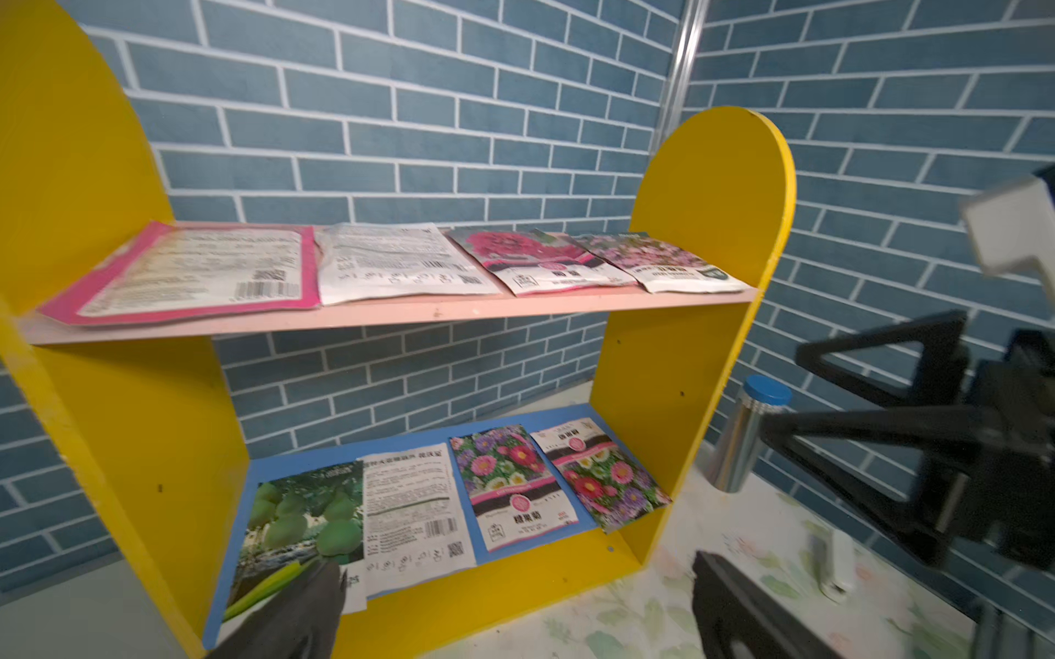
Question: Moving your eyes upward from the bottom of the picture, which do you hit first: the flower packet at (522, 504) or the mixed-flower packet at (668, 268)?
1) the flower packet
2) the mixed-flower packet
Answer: 1

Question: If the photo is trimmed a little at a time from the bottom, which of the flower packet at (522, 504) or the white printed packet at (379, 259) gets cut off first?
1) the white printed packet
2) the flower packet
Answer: 2

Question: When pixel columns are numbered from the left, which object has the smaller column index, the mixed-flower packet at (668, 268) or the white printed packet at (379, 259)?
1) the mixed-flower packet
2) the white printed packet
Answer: 2

